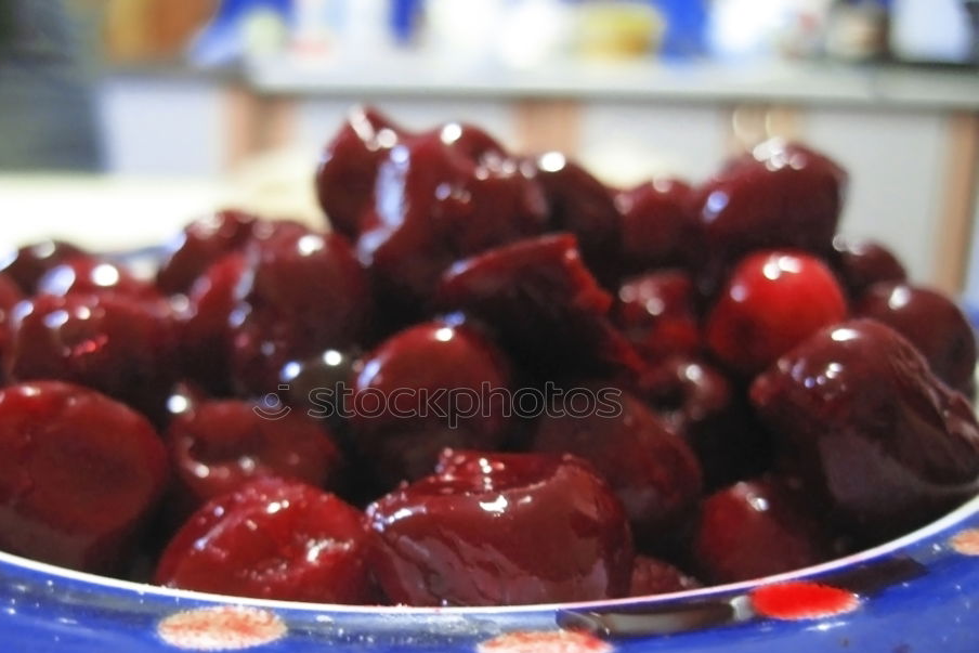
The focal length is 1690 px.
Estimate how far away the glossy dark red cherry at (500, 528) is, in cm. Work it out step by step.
Edge pixels: (366, 524), (630, 526)
Actual span: about 2.2 cm
Span in pixels = sqrt((630 - 366)^2 + (526 - 524)^2) = 264 px
Distance from the camera = focal length * actual span / span in pixels = 1690 * 2.2 / 264 = 14.1 cm
